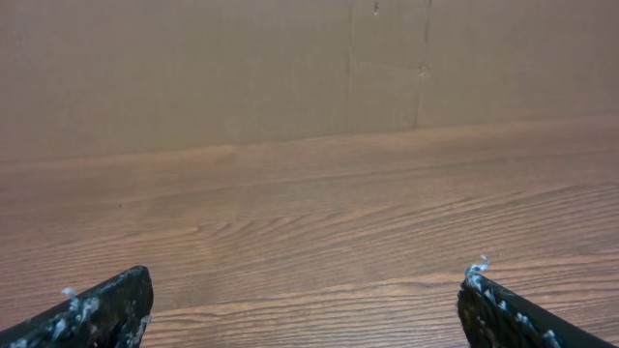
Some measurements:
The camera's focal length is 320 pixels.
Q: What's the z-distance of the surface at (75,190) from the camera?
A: approx. 479 mm
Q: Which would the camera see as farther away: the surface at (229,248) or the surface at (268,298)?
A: the surface at (229,248)
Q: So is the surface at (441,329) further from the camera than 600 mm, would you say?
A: no
